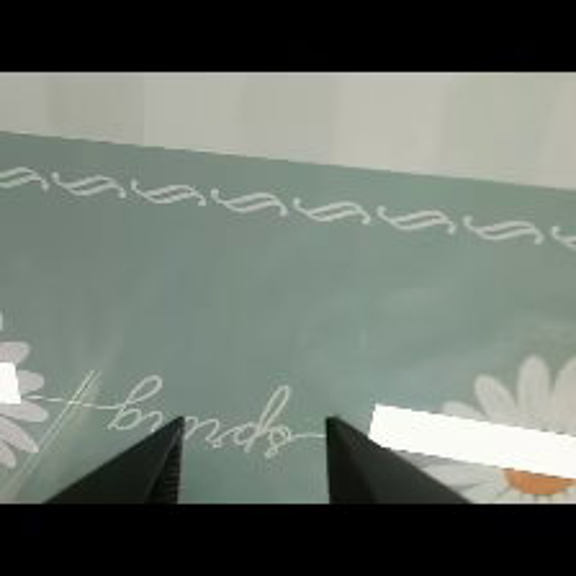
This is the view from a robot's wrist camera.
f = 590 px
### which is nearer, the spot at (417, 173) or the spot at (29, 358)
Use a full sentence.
Out of the spot at (417, 173) and the spot at (29, 358), closest to the camera is the spot at (417, 173).

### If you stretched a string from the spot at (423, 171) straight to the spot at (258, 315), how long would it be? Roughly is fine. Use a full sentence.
The Euclidean distance from the spot at (423, 171) to the spot at (258, 315) measures 9 cm.

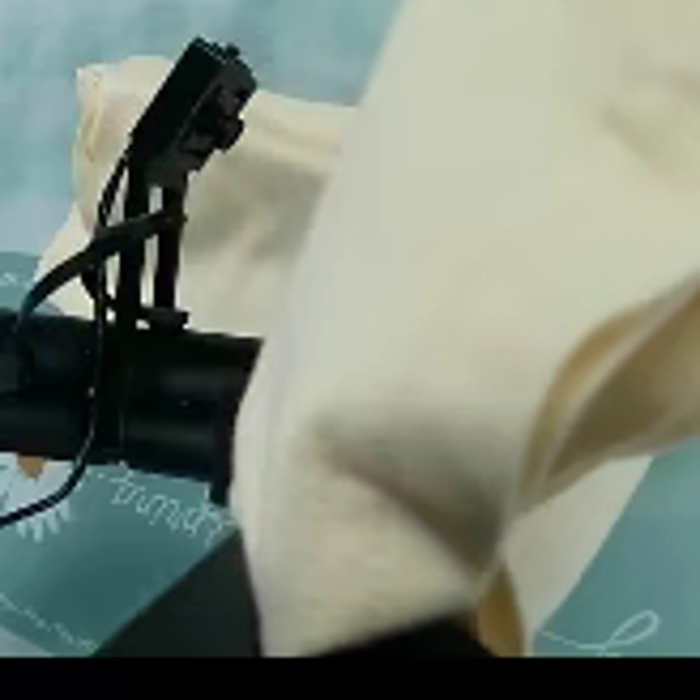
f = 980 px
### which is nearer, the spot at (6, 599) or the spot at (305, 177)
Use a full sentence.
Out of the spot at (6, 599) and the spot at (305, 177), closest to the camera is the spot at (305, 177).

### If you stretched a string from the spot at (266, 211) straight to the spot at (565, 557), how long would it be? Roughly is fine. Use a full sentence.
The Euclidean distance from the spot at (266, 211) to the spot at (565, 557) measures 23 cm.

